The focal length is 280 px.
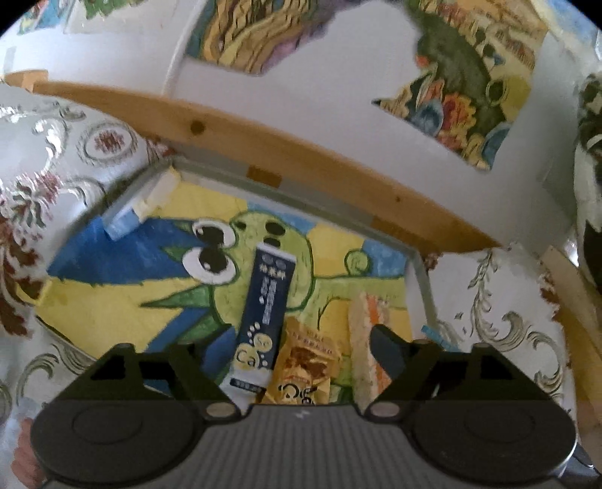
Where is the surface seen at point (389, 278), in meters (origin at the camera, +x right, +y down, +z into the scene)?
(0.110, 0.023, 0.345)

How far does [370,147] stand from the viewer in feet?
1.283

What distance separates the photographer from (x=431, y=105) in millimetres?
349

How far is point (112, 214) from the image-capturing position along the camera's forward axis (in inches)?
8.70

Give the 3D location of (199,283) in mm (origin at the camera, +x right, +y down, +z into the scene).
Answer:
(-97, 21, 248)

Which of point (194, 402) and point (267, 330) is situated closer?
point (194, 402)

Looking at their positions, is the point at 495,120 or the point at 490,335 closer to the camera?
the point at 490,335

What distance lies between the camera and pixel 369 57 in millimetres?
315

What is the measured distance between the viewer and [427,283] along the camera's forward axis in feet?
1.055

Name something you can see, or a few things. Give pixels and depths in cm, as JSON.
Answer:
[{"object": "shallow grey-rimmed tray", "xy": [423, 278], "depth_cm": 33.0}, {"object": "white floral-patterned cloth", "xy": [507, 301], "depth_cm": 27.0}]

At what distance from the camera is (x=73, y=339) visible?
0.491ft

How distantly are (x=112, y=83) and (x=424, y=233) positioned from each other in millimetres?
568

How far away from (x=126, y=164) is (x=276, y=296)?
0.739 ft

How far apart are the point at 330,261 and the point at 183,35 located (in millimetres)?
402

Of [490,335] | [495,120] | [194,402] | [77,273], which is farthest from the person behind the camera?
[495,120]

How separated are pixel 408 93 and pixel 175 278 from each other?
39.8cm

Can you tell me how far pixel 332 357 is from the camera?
24.0 cm

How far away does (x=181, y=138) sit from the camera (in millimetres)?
316
